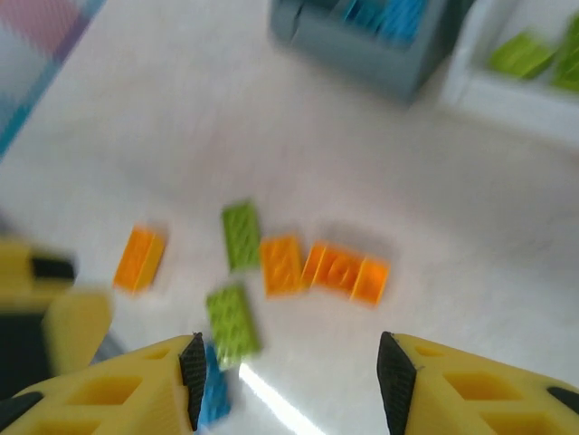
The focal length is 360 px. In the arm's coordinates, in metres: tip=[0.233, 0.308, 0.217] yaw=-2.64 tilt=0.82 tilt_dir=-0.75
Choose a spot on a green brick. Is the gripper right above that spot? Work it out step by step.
Green brick: pixel (236, 340)
Spot straight below the gripper: (374, 338)
Gap right in the picture ≈ -0.111 m
Gap up in the picture ≈ -0.002 m
Picture right, in the arm's axes = (cos(yaw), sin(yaw)) = (cos(-2.64), sin(-2.64)) = (-0.877, -0.481)
Picture up, in the arm's axes = (-sin(yaw), cos(yaw)) = (0.481, -0.877)
Move = gap right × picture right + gap up × picture up = -0.111 × (-0.877, -0.481) + (-0.002) × (0.481, -0.877) = (0.096, 0.055) m
New position = tip + move = (0.233, 0.308) + (0.096, 0.055) = (0.329, 0.363) m
Length of the move = √(0.096² + 0.055²) = 0.111 m
Lined up (within 0.02 m)? 0.111 ≥ 0.02, so no
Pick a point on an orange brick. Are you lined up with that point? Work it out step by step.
Orange brick: pixel (146, 246)
Spot straight below the gripper: (374, 338)
Gap right in the picture ≈ -0.213 m
Gap up in the picture ≈ 0.086 m
Picture right, in the arm's axes = (cos(yaw), sin(yaw)) = (cos(-2.64), sin(-2.64)) = (-0.877, -0.481)
Picture up, in the arm's axes = (-sin(yaw), cos(yaw)) = (0.481, -0.877)
Move = gap right × picture right + gap up × picture up = -0.213 × (-0.877, -0.481) + 0.086 × (0.481, -0.877) = (0.228, 0.027) m
New position = tip + move = (0.233, 0.308) + (0.228, 0.027) = (0.461, 0.335) m
Length of the move = √(0.228² + 0.027²) = 0.230 m
Lined up (within 0.02 m)? 0.230 ≥ 0.02, so no
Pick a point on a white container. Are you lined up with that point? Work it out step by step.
White container: pixel (534, 108)
Spot straight below the gripper: (374, 338)
Gap right in the picture ≈ 0.124 m
Gap up in the picture ≈ 0.150 m
Picture right, in the arm's axes = (cos(yaw), sin(yaw)) = (cos(-2.64), sin(-2.64)) = (-0.877, -0.481)
Picture up, in the arm's axes = (-sin(yaw), cos(yaw)) = (0.481, -0.877)
Move = gap right × picture right + gap up × picture up = 0.124 × (-0.877, -0.481) + 0.150 × (0.481, -0.877) = (-0.037, -0.191) m
New position = tip + move = (0.233, 0.308) + (-0.037, -0.191) = (0.196, 0.117) m
Length of the move = √((-0.037)² + (-0.191)²) = 0.195 m
Lined up (within 0.02 m)? 0.195 ≥ 0.02, so no
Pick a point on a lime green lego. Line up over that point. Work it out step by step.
Lime green lego: pixel (523, 56)
Spot straight below the gripper: (374, 338)
Gap right in the picture ≈ 0.131 m
Gap up in the picture ≈ 0.203 m
Picture right, in the arm's axes = (cos(yaw), sin(yaw)) = (cos(-2.64), sin(-2.64)) = (-0.877, -0.481)
Picture up, in the arm's axes = (-sin(yaw), cos(yaw)) = (0.481, -0.877)
Move = gap right × picture right + gap up × picture up = 0.131 × (-0.877, -0.481) + 0.203 × (0.481, -0.877) = (-0.017, -0.241) m
New position = tip + move = (0.233, 0.308) + (-0.017, -0.241) = (0.216, 0.067) m
Length of the move = √((-0.017)² + (-0.241)²) = 0.242 m
Lined up before moving (within 0.02 m)? 0.242 ≥ 0.02, so no
